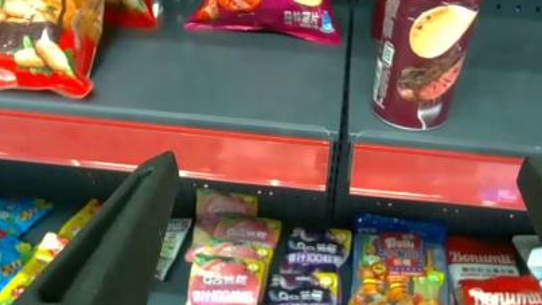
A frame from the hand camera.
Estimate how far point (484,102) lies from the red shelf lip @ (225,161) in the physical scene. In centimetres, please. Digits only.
22.8
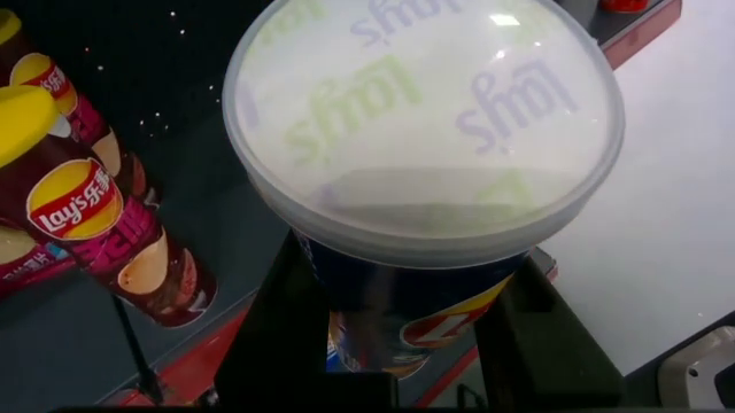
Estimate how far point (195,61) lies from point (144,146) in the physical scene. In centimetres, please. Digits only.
12.9
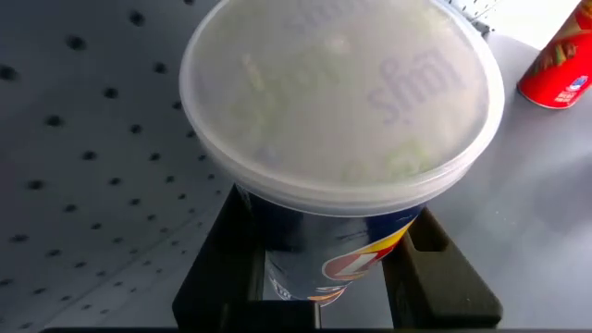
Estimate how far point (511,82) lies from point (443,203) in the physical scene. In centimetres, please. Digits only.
22.9
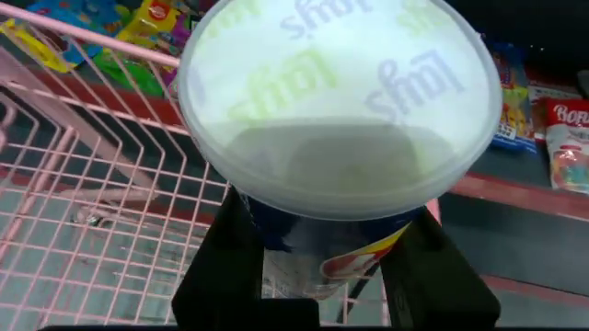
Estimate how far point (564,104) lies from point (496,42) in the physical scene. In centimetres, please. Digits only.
16.1
